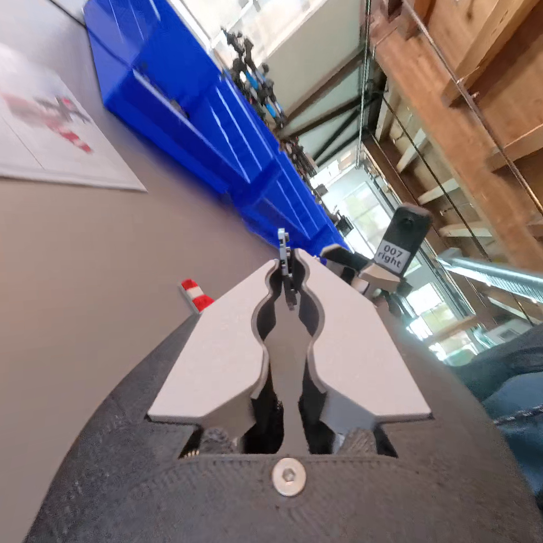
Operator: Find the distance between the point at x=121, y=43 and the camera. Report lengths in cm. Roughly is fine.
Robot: 32 centimetres
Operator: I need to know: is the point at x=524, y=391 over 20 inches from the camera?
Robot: No
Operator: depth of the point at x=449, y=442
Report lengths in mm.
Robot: 55 millimetres
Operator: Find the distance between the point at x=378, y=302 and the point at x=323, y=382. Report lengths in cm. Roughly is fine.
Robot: 23 centimetres
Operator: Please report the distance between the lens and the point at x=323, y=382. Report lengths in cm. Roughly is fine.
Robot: 7 centimetres
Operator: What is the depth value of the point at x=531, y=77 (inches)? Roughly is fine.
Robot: 120 inches
